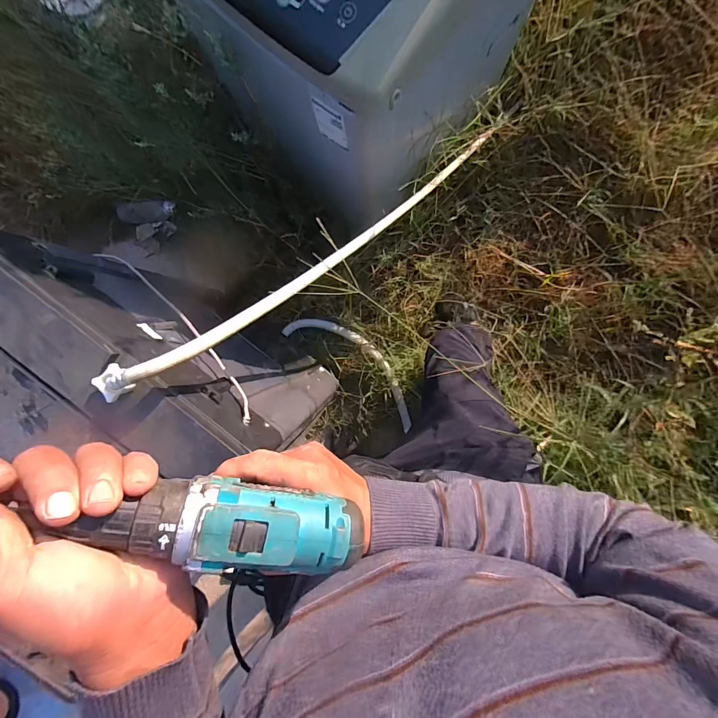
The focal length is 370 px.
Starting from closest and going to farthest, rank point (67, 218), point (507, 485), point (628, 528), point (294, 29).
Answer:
point (628, 528), point (507, 485), point (294, 29), point (67, 218)

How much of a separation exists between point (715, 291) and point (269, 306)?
4.120ft

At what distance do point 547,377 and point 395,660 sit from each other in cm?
111.5

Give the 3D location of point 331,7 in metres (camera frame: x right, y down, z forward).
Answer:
(-0.037, -0.477, 0.495)

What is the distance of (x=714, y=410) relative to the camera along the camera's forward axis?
2.594 feet

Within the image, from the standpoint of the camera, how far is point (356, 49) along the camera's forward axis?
1.649ft

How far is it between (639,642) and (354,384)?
118.0 centimetres

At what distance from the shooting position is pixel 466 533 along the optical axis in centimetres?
31.2

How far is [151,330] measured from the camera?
582mm

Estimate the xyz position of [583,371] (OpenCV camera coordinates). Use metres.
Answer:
(0.746, 0.041, 1.214)

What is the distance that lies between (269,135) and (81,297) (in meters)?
0.534

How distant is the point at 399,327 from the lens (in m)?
1.341

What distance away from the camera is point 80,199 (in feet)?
4.421

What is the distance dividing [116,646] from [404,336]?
1.183 meters

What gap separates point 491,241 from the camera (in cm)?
129.2

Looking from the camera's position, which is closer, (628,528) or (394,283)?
(628,528)

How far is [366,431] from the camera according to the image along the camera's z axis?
1361 mm

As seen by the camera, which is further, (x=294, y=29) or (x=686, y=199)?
(x=686, y=199)

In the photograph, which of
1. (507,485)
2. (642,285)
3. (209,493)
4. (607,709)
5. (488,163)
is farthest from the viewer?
(488,163)

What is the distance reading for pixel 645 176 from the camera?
110.7 cm

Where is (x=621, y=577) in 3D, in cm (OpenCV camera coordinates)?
(18.4, 15.3, 25.6)

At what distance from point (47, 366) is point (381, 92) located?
1.928 ft

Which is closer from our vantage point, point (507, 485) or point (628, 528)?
point (628, 528)
